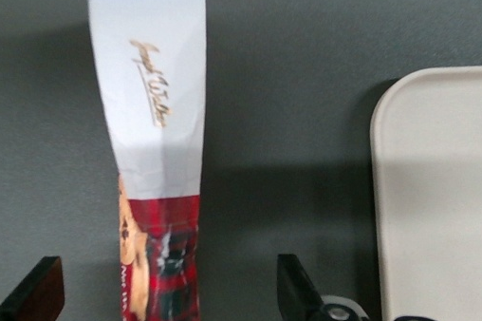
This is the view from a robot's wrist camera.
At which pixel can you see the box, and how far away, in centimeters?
(148, 143), 11 cm
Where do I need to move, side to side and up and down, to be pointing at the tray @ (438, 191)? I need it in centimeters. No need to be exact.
15 cm right / 2 cm up
